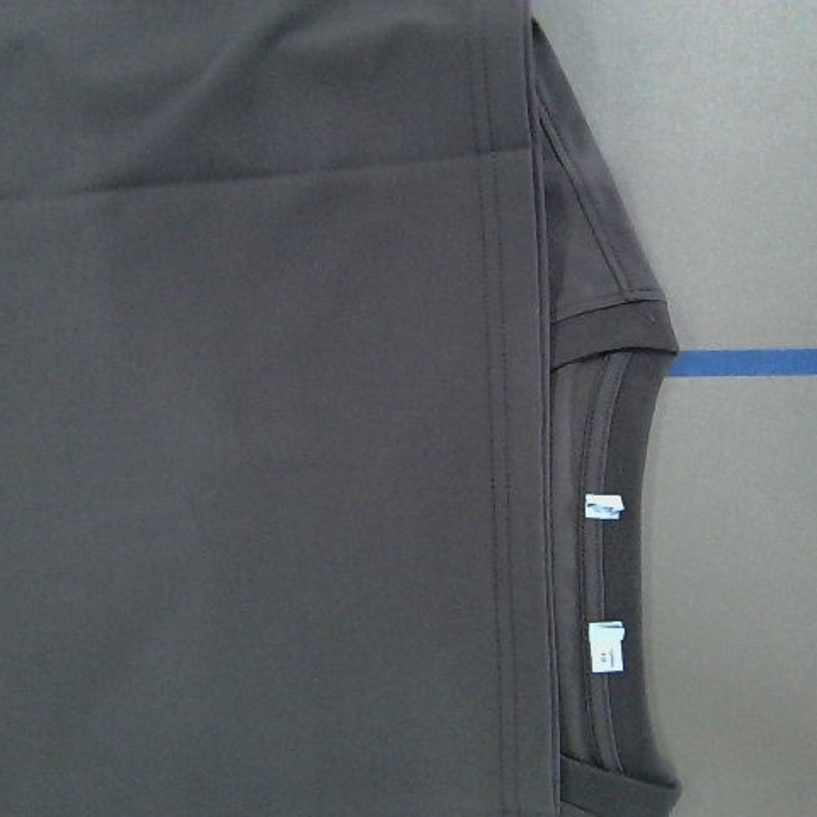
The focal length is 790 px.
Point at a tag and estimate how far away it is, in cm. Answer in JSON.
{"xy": [603, 634], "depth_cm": 30.1}
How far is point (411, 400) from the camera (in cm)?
30.9
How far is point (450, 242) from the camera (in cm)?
30.4
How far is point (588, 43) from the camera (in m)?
0.30
